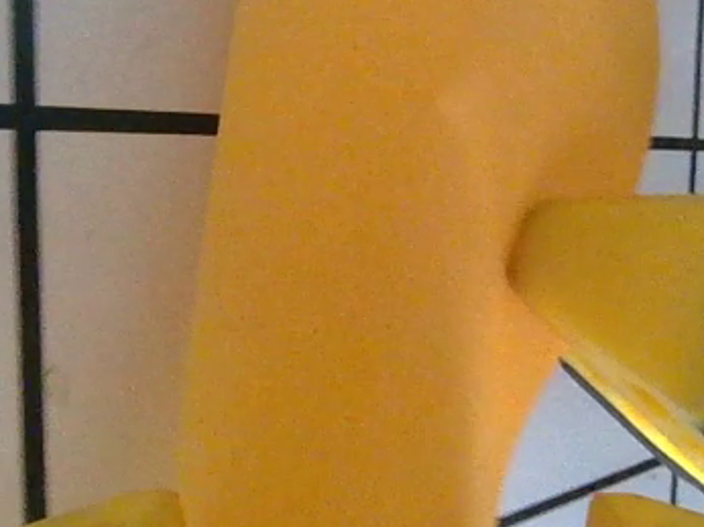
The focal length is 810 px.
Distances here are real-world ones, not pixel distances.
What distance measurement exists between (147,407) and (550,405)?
0.116m

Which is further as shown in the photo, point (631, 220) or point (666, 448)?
point (666, 448)

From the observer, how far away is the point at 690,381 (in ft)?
0.366

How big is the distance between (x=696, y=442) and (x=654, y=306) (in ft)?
0.076

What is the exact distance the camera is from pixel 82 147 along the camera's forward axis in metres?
0.134

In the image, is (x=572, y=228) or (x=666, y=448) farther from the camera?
(x=666, y=448)

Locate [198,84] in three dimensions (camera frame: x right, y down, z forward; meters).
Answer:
(-0.028, -0.032, 0.145)

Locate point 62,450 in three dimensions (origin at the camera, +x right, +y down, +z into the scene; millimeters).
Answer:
(-49, 32, 138)

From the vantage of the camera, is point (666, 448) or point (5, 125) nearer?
point (5, 125)

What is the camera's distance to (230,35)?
14.8 cm

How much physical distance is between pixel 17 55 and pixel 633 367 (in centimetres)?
10.6

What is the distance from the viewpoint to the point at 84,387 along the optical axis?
0.458 feet

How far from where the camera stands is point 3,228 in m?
0.128

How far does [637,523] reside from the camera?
8.0 centimetres

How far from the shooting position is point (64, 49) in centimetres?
13.0

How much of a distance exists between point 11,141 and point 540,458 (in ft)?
0.512

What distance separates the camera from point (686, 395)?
0.112 m
